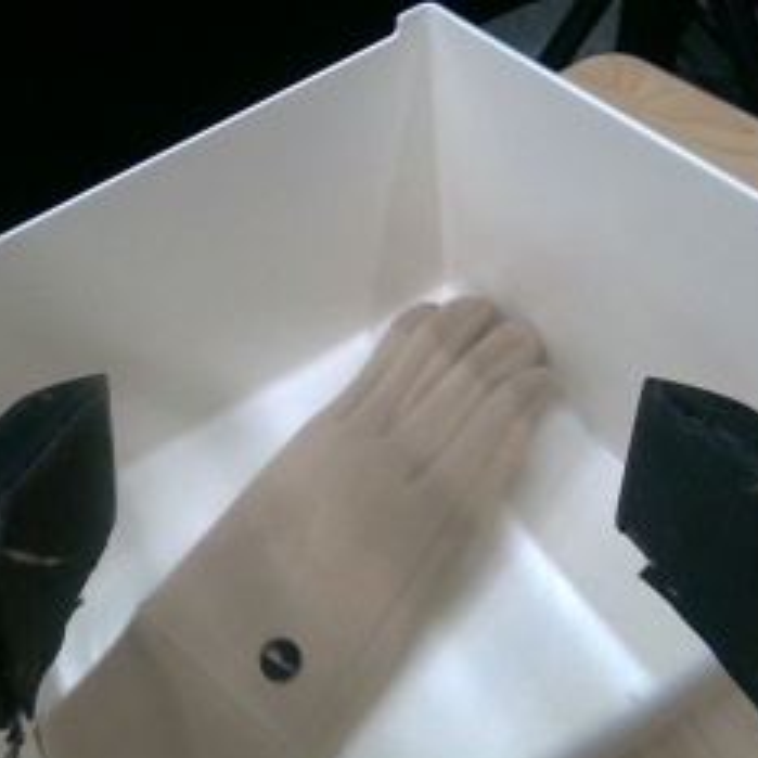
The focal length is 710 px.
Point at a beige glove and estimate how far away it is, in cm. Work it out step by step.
Location: (248, 665)
Edge pixels: (237, 502), (405, 650)
Size in the image = √((405 − 237)² + (650 − 502)²) = 224 px
Actual size ≈ 8.4 cm
Distance = focal length × actual size / size in the image = 710 × 8.4 / 224 = 26.6 cm
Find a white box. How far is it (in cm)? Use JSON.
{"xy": [431, 177], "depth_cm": 30.4}
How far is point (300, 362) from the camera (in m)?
0.347
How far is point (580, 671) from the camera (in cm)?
24.5
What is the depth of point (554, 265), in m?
0.261
